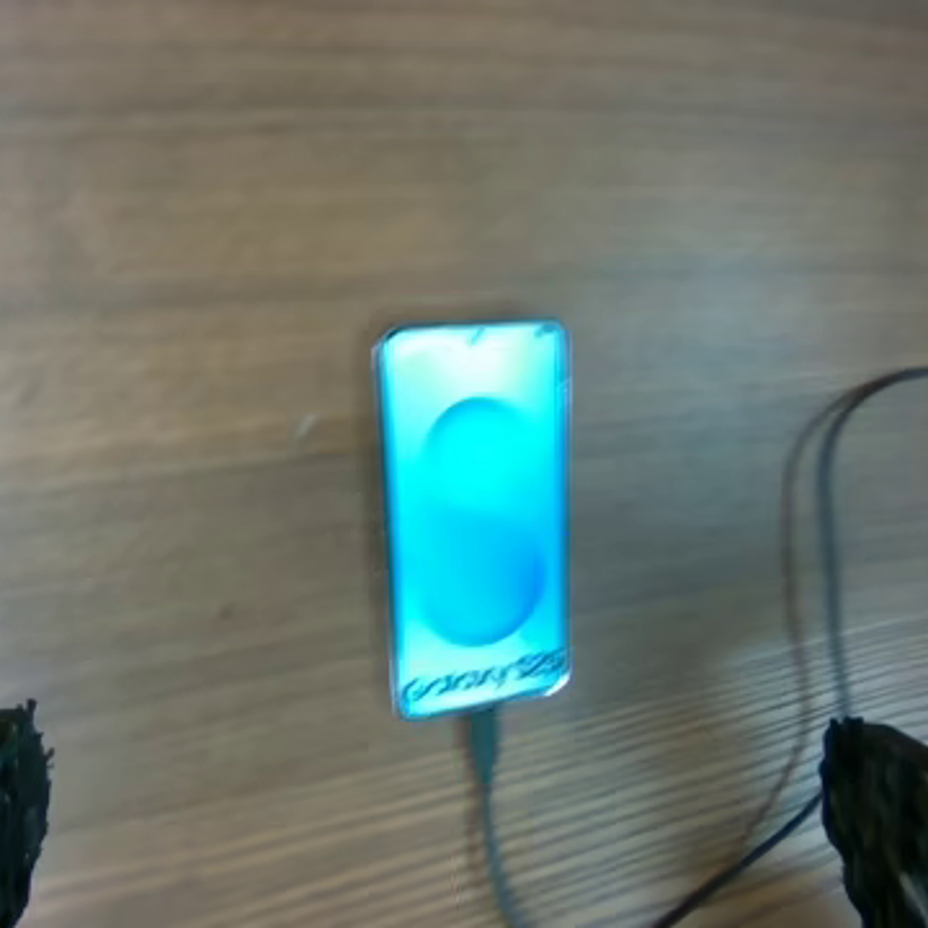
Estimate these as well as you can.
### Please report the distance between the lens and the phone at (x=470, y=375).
Estimated at 0.296 meters.

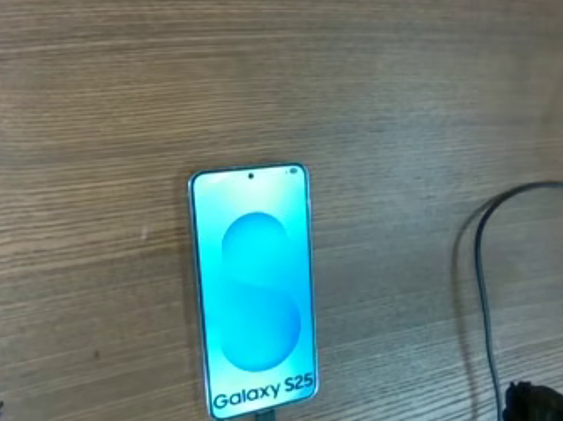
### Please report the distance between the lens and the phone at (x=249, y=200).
Estimated at 0.305 meters.

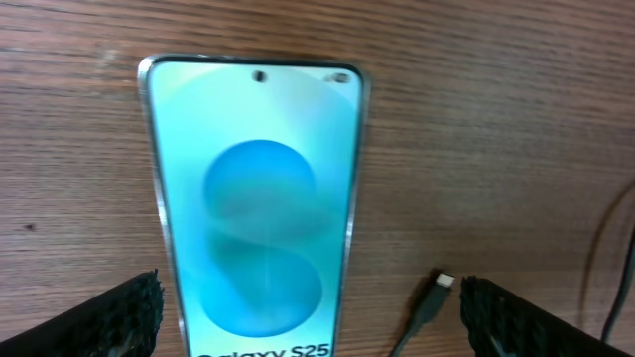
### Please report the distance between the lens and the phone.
Estimated at 0.106 meters.

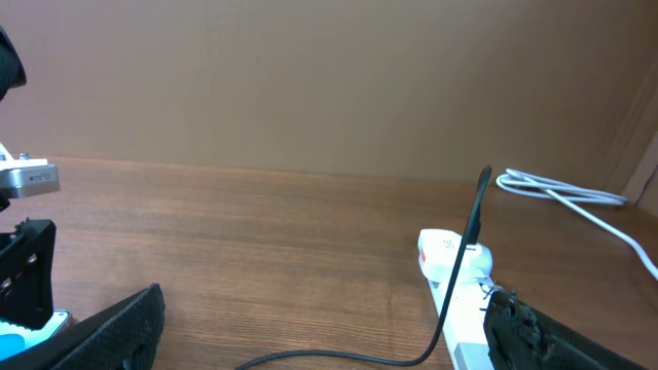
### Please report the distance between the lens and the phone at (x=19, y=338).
Estimated at 0.277 meters.

